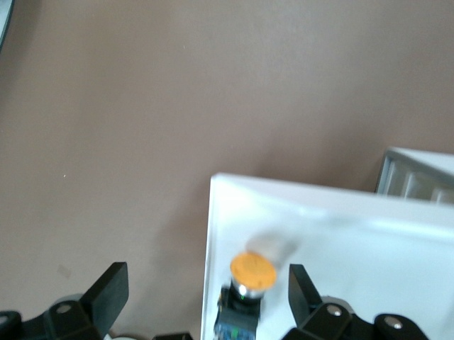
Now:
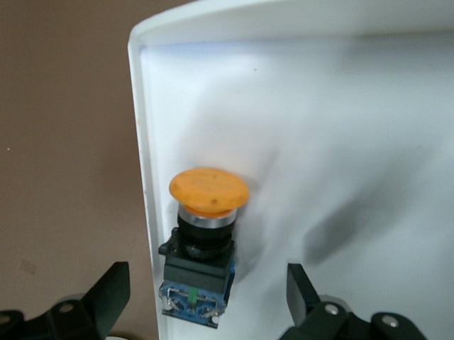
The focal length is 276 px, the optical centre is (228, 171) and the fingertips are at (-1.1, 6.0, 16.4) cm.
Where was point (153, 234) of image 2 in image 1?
[207, 279]
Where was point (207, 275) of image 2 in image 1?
[245, 321]
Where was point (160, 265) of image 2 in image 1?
[212, 307]
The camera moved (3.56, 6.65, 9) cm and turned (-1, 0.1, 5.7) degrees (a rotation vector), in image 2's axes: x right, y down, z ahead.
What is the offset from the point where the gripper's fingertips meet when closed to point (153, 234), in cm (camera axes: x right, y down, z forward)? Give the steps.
Same point in image 1: (207, 279)
Lens distortion: small
Corrected for the turn = (207, 279) rotated by (1, -0.1, -5.7) degrees = (217, 275)
Shift in x = 217 - 153 = 64 px
Pixels from centre = 217 - 228 = -11 px
Depth = (focal length × move right - pixels from centre × move ahead) / shift = (276 × 3.56 - (-11) × 9) / 64 = (982.56 - (-99)) / 64 = 1081.56 / 64 = 16.9 cm
Right of the camera = (x - centre x) × depth / focal length = (153 - 228) × 16.9 / 276 = -4.6 cm
Down from the camera = (y - centre y) × depth / focal length = (234 - 171) × 16.9 / 276 = 3.9 cm
From the fingertips = (right, down, depth) - fingertips = (-4.6, 3.9, 16.9) - (-1.1, 6.0, 16.4) = (-3.5, -2.1, 0.5) cm
Between the fingers? no
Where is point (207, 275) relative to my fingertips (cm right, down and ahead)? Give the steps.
Same point in image 1: (245, 321)
Lens distortion: small
Corrected for the turn = (245, 321) rotated by (1, -0.1, -5.7) degrees = (259, 312)
Shift in x = 259 - 207 = 52 px
Pixels from centre = 259 - 228 = 31 px
Depth = (focal length × move right - pixels from centre × move ahead) / shift = (276 × 3.56 - 31 × 9) / 52 = (982.56 - 279) / 52 = 703.56 / 52 = 13.5 cm
Right of the camera = (x - centre x) × depth / focal length = (207 - 228) × 13.5 / 276 = -1.0 cm
Down from the camera = (y - centre y) × depth / focal length = (275 - 171) × 13.5 / 276 = 5.1 cm
From the fingertips = (right, down, depth) - fingertips = (-1.0, 5.1, 13.5) - (-1.1, 6.0, 16.4) = (0.1, -0.9, -2.9) cm
Between the fingers? maybe
